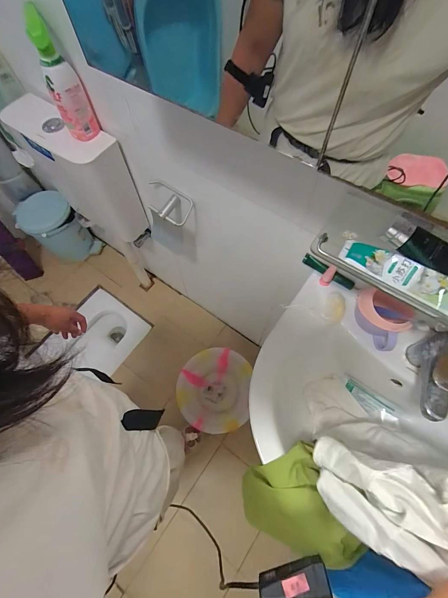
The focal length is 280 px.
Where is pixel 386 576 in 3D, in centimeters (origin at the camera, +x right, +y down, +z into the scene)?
(21.5, 36.6, 36.5)

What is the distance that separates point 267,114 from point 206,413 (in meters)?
1.058

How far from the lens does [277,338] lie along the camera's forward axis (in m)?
0.567

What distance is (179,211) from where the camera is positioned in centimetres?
81.6

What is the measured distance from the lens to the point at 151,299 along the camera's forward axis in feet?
4.626

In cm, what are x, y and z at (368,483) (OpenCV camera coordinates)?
(19.2, 24.4, 36.6)

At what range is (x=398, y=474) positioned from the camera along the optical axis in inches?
14.46

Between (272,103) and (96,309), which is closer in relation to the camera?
(272,103)

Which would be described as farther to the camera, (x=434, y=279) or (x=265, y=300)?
(x=265, y=300)

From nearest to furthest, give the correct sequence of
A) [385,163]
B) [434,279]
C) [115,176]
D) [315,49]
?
1. [434,279]
2. [315,49]
3. [385,163]
4. [115,176]

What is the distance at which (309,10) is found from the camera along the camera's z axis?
0.457 m

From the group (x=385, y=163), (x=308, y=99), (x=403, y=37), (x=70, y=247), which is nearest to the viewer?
(x=403, y=37)

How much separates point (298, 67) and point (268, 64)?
0.200 m

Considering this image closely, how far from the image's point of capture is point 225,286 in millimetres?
1261

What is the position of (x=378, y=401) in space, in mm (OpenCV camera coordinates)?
(345, 230, 620)

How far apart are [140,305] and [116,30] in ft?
5.386

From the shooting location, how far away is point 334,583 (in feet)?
1.297

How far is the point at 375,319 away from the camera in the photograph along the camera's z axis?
50.2 centimetres

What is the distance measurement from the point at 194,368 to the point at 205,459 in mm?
368

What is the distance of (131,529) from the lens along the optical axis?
38.2cm

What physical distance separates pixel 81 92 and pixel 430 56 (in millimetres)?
670

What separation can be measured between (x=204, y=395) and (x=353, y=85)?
1110mm

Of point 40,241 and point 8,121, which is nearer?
point 8,121
